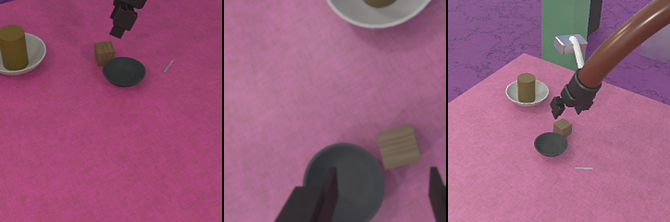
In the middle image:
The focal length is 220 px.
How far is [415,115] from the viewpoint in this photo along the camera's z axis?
8.18 inches

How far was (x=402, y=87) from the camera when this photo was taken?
21.5 centimetres

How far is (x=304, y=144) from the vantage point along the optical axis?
0.247 metres

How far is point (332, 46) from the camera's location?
246 millimetres
